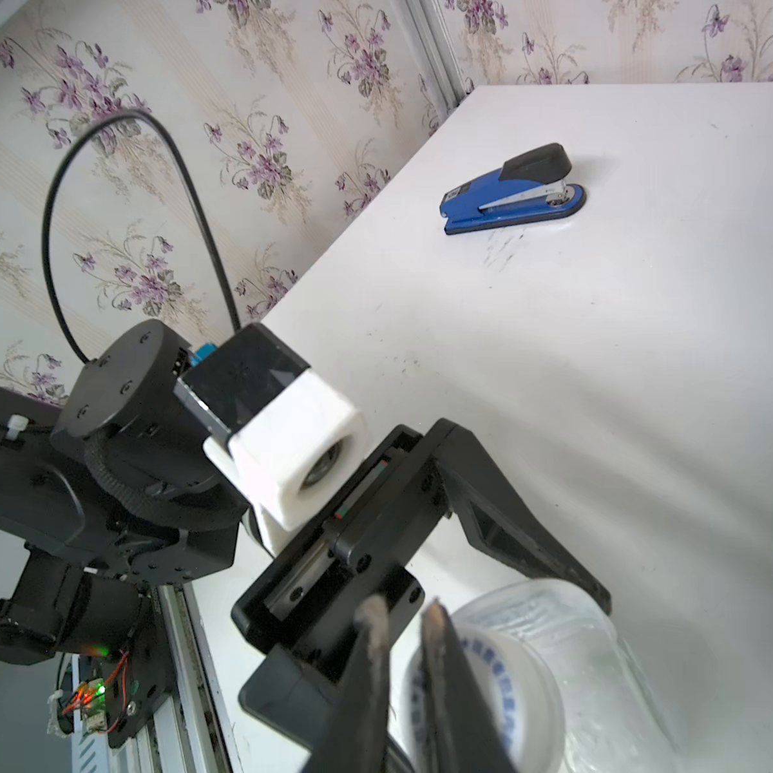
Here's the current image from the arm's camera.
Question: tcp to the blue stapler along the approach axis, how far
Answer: Approx. 42.0 cm.

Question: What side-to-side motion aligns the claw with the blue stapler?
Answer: Right: 11.8 cm.

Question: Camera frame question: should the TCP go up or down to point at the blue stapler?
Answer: Up.

